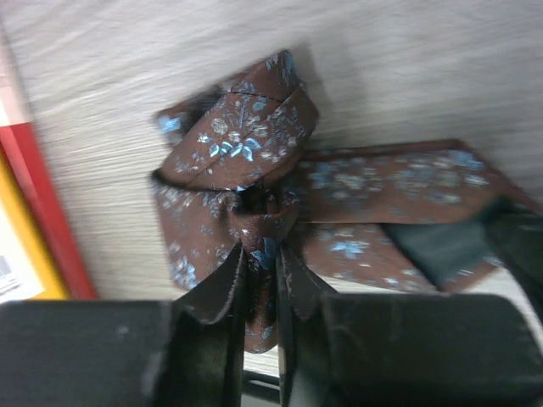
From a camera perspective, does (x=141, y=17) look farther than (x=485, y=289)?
Yes

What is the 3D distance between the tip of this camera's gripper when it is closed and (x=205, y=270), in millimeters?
31

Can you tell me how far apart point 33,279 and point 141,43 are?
7.83 inches

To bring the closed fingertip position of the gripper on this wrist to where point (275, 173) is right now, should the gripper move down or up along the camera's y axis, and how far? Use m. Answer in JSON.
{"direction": "up", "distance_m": 0.031}

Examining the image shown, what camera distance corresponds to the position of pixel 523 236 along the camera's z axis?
0.123 metres

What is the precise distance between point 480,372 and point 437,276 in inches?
5.67

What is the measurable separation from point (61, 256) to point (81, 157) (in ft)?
0.313

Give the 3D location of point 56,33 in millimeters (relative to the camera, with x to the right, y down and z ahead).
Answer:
(-141, -113, 216)

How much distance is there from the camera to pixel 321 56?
0.151m

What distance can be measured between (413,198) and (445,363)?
122mm

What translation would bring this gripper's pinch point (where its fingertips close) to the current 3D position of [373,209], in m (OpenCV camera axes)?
(0.050, -0.016, 0.004)

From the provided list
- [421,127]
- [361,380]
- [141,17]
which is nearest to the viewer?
[361,380]

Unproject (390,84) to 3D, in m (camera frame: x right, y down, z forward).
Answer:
(0.051, -0.052, 0.144)

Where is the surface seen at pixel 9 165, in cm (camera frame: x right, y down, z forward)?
(-20.2, -3.0, 25.3)

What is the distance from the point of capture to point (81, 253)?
30.3cm

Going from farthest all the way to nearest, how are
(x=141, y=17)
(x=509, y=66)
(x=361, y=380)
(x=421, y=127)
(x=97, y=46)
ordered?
(x=97, y=46)
(x=141, y=17)
(x=421, y=127)
(x=509, y=66)
(x=361, y=380)

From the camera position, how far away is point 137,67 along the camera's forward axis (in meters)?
0.198

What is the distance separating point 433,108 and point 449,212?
1.74 inches

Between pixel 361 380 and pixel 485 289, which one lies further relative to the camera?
pixel 485 289

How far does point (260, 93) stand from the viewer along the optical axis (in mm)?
127

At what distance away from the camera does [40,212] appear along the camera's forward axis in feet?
0.884

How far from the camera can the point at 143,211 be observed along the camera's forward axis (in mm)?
245

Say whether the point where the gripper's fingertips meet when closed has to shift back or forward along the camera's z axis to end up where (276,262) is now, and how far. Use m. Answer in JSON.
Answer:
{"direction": "back", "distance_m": 0.020}

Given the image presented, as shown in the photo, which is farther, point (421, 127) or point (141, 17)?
point (141, 17)

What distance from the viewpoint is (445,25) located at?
12.8 cm

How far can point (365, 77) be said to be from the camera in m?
0.147

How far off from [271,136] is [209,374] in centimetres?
8.9
